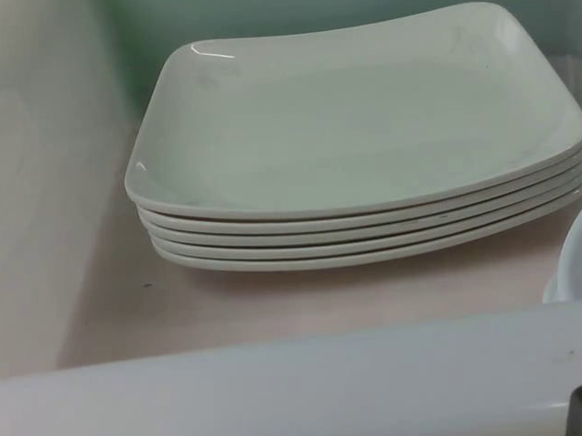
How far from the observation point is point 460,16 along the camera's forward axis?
0.544 meters

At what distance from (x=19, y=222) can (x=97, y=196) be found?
4.14 inches

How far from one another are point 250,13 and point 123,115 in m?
0.115

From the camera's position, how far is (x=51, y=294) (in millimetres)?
397

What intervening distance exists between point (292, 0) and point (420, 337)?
470 mm

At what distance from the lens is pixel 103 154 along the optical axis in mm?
511

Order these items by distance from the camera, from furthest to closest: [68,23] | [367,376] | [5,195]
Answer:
1. [68,23]
2. [5,195]
3. [367,376]

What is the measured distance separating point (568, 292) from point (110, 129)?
337 mm

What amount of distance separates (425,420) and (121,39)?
0.509 metres

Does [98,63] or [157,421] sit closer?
[157,421]

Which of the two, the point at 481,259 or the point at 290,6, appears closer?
the point at 481,259

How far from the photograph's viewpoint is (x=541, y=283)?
38.6 centimetres

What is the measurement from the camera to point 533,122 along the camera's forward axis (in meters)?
0.444

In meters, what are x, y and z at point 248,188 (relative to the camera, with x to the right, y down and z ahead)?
(-0.023, -0.016, 0.442)

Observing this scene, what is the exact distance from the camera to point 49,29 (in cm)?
47.4

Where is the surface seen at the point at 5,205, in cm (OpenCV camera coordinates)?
(-12.6, -0.6, 37.2)

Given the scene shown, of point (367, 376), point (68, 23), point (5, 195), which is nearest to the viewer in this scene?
point (367, 376)

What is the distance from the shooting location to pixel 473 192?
1.212 ft

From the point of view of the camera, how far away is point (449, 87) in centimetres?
50.7

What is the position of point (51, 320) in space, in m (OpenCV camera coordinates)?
(-0.112, 0.048, 0.391)

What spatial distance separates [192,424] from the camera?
0.140 metres

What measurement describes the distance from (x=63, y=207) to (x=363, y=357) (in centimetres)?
31.8

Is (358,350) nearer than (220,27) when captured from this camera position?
Yes
